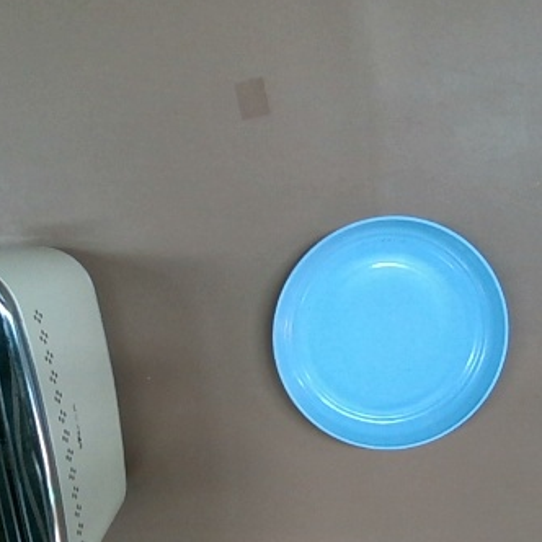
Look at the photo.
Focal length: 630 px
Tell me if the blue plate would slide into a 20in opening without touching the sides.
Yes
